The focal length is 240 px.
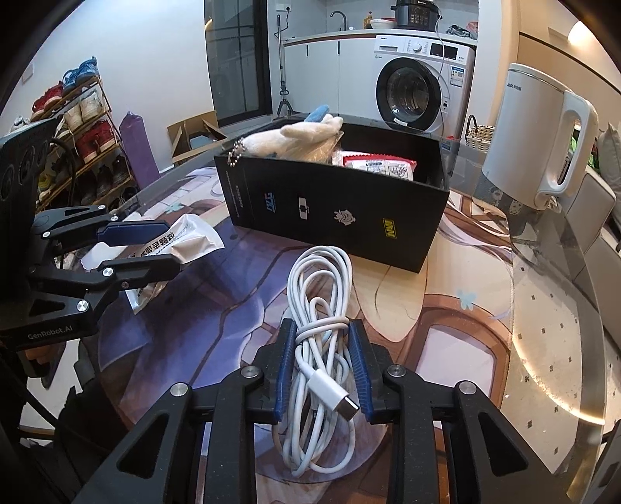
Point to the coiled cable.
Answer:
[323,309]

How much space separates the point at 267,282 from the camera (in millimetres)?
173

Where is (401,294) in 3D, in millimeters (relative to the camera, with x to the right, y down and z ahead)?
(57, 18, 164)

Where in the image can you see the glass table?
[543,309]

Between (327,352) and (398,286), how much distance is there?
0.09 meters

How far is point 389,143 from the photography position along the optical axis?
0.21 m

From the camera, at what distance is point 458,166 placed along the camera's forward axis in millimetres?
351

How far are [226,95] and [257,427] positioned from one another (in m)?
2.44

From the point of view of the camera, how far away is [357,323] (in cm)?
11.3

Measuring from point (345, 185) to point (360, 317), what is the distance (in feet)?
0.28

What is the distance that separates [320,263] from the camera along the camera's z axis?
0.490 feet

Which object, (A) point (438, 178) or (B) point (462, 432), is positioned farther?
(A) point (438, 178)

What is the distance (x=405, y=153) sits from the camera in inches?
8.47

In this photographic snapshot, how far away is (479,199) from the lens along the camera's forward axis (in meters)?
0.26

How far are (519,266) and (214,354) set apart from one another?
3.625 ft

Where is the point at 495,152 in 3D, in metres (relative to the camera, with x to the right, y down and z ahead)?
(0.291, -0.195, 0.286)

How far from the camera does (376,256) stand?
0.18m

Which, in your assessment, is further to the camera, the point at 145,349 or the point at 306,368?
the point at 145,349
